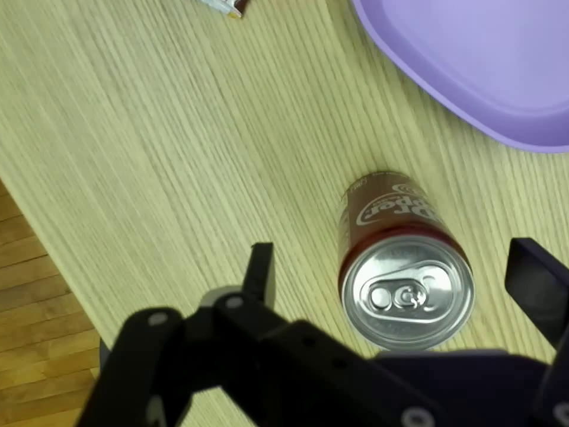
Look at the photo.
Q1. Is it more than 0.097 meters from the camera to the can at (x=408, y=296)? (Y/N)
A1. Y

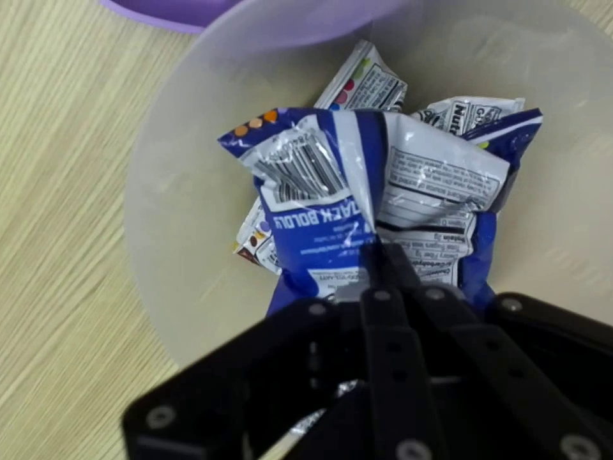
Q2. Is it more than 0.4 meters from the camera to the frosted bowl at (x=185, y=210)? (Y/N)
A2. N

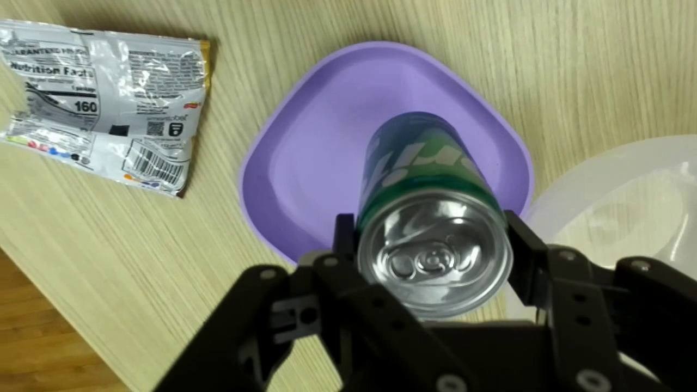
Q3. Is it more than 0.2 meters from the camera to the point at (x=39, y=182)? (Y/N)
A3. Y

